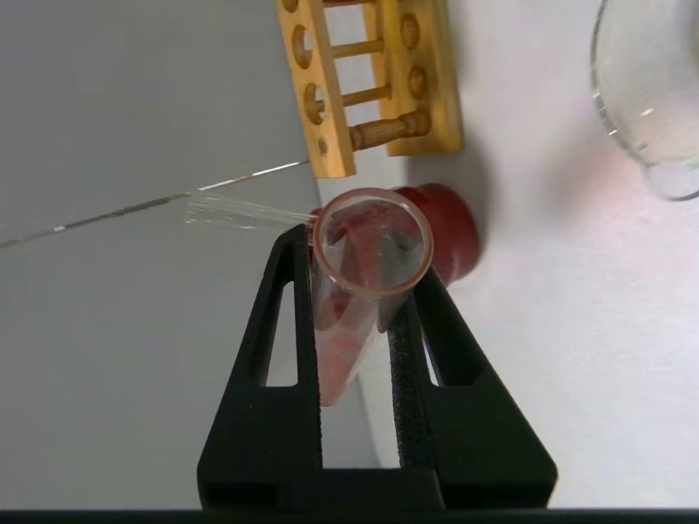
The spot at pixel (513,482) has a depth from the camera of 0.07 meters.
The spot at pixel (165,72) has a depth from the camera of 0.40 meters.
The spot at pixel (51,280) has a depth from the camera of 0.38 meters.
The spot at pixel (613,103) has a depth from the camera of 0.21 meters.
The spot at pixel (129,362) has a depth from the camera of 0.42 meters.
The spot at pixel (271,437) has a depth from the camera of 0.07 meters.
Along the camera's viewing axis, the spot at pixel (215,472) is 0.07 meters out.
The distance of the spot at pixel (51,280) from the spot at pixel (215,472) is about 0.39 meters.
